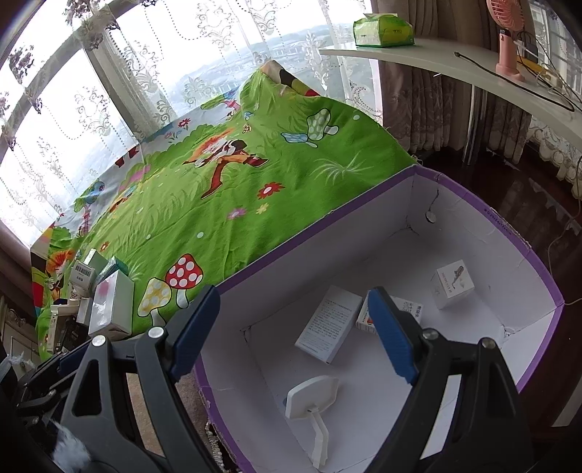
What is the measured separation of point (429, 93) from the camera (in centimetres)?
72.6

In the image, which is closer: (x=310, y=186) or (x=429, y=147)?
(x=310, y=186)

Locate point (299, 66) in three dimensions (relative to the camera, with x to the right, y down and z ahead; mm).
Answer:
(17, -524, 599)

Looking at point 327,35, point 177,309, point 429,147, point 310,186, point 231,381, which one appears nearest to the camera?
point 231,381

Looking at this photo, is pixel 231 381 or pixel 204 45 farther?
pixel 204 45

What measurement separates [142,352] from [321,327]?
200 mm

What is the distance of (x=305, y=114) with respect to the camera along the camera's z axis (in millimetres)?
341

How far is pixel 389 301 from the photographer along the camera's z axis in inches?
3.65

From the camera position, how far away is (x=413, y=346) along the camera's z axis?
0.206 feet

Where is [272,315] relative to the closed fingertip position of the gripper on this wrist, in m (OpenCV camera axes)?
(-0.030, 0.082, 0.150)

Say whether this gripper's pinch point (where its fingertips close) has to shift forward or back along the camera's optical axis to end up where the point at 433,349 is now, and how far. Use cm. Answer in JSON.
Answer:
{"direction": "back", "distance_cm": 7.0}

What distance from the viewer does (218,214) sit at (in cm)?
28.4

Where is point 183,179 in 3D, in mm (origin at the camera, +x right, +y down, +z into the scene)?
(-217, -90, 394)

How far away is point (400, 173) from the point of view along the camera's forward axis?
22.3 centimetres

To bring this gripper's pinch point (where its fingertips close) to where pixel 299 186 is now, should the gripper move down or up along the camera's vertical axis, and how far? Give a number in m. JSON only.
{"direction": "up", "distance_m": 0.085}

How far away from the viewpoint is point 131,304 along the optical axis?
223 millimetres

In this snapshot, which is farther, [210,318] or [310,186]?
[310,186]

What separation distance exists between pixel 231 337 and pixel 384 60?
0.540 metres

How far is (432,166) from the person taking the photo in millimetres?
1001

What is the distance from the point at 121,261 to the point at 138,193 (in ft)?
0.755

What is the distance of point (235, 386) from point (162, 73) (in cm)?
78.9

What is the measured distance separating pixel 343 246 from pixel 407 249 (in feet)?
0.348

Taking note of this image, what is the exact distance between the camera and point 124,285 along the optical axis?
0.229m

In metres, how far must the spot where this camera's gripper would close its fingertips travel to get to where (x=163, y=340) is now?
0.082

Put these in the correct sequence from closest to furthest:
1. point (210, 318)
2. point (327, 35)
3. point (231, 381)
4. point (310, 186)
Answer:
point (210, 318) → point (231, 381) → point (310, 186) → point (327, 35)

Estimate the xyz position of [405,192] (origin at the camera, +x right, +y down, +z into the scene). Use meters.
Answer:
(0.135, -0.041, 0.249)

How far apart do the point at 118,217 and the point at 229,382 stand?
1.563 ft
